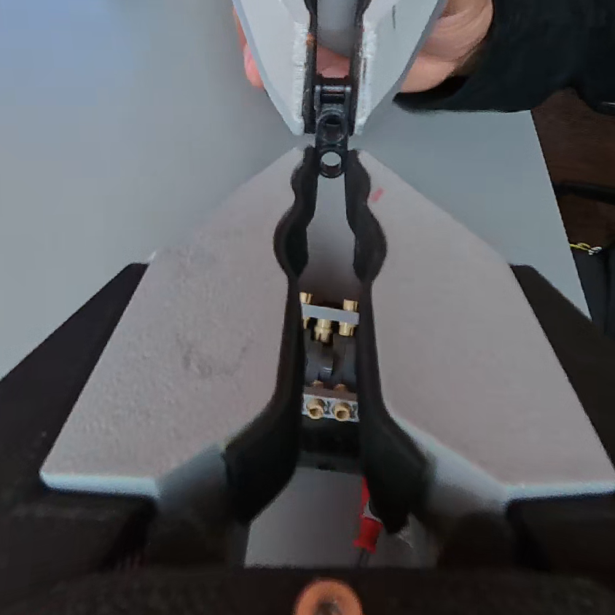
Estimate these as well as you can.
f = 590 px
### Between point x=386, y=2 and point x=358, y=522, which is further from where the shot was taken?
Point x=358, y=522.

### Between point x=9, y=452 and point x=234, y=562, which is further from where the shot was taken?
Point x=234, y=562.

### Between point x=73, y=447 and point x=277, y=40, which is further from where the shot was taken?
Point x=277, y=40.

### Distance of point x=367, y=363 from the lens in inches?
3.2 inches.

### How far does point x=358, y=522 sit from point x=367, y=363 in inches?
5.5 inches.

